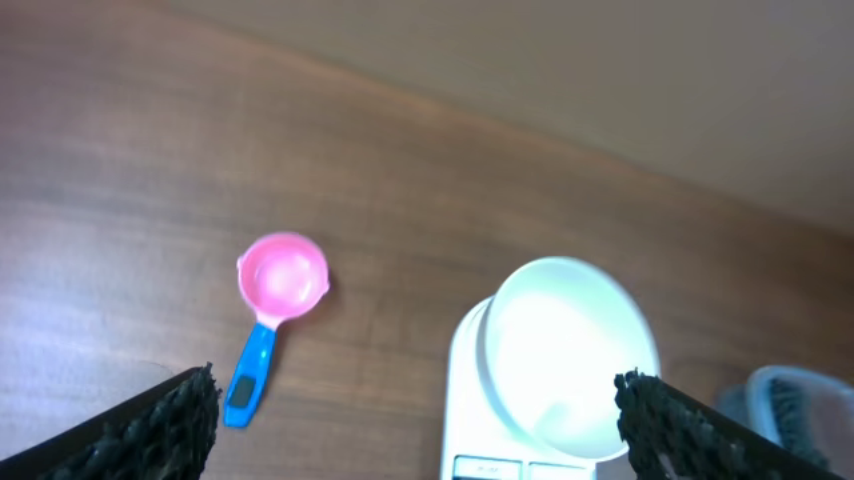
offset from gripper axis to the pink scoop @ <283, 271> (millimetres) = 133 left; 128 down
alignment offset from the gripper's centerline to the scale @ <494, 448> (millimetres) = 59 right; 263 down
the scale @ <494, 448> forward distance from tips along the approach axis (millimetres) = 193
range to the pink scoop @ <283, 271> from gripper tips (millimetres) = 332
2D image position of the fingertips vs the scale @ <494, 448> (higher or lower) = higher
